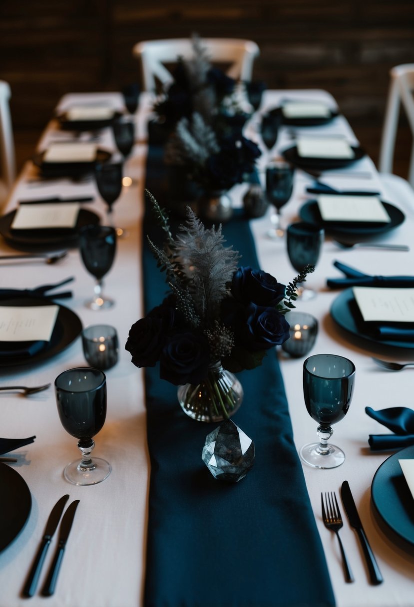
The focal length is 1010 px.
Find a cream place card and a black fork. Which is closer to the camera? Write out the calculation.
Cream place card: at (351, 208), depth ≈ 238.9 cm
Black fork: at (335, 527), depth ≈ 142.8 cm
Compare the depths: 142.8 < 238.9
Closer: black fork
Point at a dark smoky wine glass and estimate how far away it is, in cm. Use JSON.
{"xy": [82, 420], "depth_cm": 148.6}
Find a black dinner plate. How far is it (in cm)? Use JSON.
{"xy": [351, 227], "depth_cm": 232.8}
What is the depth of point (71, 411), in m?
1.48
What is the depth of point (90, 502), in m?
1.48
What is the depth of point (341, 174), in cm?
272.3
